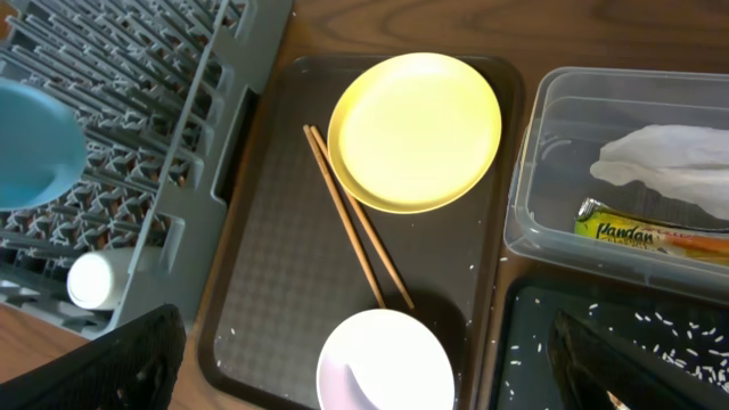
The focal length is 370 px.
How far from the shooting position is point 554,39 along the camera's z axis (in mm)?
394

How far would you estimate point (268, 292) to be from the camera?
16.38 inches

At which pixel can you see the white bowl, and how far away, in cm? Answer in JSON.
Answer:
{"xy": [387, 365], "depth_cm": 34.5}

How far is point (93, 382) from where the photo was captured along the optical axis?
0.230 feet

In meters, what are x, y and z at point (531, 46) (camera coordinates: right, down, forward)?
(0.185, -0.171, 0.399)

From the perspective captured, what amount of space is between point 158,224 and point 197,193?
0.053 metres

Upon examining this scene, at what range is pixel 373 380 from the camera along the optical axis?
0.346 metres

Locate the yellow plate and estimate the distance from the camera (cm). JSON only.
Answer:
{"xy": [416, 130], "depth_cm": 41.0}

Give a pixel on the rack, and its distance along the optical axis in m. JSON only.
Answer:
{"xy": [149, 103], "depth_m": 0.519}

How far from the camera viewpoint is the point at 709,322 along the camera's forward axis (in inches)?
11.47

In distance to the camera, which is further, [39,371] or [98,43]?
[98,43]

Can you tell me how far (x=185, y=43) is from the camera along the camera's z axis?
0.536 metres

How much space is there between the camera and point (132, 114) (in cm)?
54.1

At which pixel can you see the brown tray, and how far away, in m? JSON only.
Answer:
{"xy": [273, 262], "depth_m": 0.423}

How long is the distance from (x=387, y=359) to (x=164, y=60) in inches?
20.01

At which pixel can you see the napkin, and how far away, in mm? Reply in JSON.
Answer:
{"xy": [672, 165], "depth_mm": 303}

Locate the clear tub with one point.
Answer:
(535, 148)

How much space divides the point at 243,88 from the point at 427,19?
24.2 centimetres

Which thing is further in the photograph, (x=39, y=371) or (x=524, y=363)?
(x=524, y=363)

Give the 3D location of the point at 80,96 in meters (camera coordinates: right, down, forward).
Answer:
(-0.432, -0.165, 0.563)

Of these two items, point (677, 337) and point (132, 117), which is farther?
point (132, 117)

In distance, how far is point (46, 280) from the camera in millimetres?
487

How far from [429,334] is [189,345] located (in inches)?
11.45
